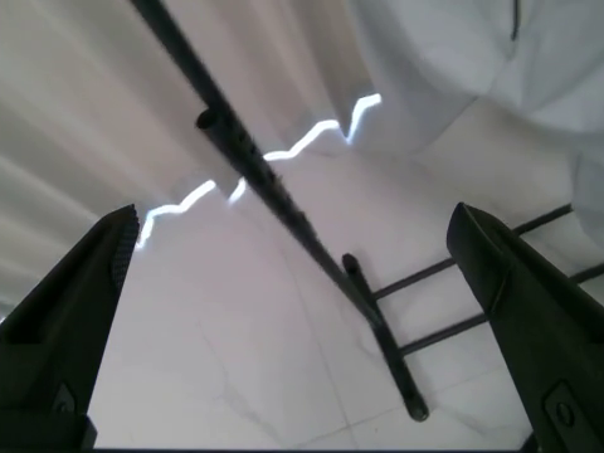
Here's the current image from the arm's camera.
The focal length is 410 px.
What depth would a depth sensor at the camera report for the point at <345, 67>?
1.127 meters
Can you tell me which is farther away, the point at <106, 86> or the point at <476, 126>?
the point at <476, 126>
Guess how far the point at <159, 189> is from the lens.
1.266 meters
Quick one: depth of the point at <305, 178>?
1.279 meters
